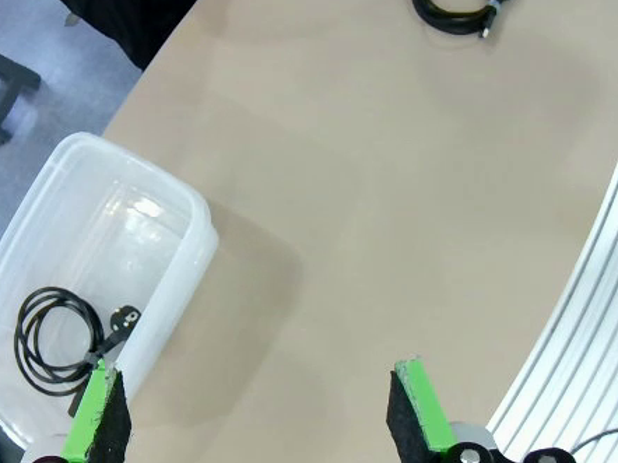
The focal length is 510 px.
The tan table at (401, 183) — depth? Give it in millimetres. 565 millimetres
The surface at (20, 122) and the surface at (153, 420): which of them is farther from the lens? the surface at (20, 122)
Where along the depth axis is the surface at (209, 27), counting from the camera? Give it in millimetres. 658 millimetres
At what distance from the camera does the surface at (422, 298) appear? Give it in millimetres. 533 millimetres
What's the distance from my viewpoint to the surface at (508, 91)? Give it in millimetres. 569 millimetres
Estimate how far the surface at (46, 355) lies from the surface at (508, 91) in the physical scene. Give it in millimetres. 662 millimetres
